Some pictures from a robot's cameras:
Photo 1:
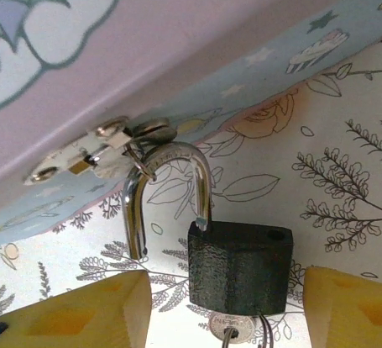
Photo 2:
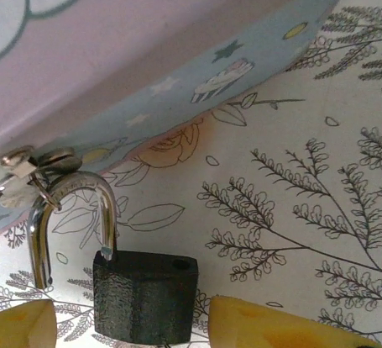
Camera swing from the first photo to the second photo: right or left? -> Right.
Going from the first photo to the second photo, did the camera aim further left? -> No.
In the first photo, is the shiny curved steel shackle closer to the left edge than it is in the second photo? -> No.
